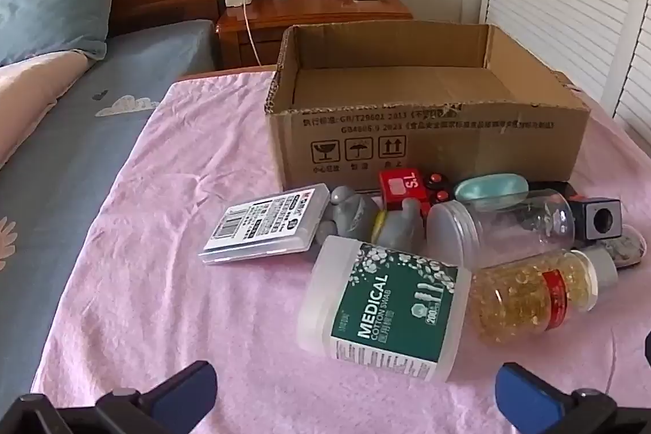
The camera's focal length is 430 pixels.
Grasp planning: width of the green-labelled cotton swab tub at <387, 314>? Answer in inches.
3.2 in
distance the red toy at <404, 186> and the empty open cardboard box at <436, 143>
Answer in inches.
1.6 in
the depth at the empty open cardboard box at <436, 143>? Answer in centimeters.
30.2 cm
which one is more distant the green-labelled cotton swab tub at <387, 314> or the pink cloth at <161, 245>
the pink cloth
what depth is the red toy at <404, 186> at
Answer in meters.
0.300 m
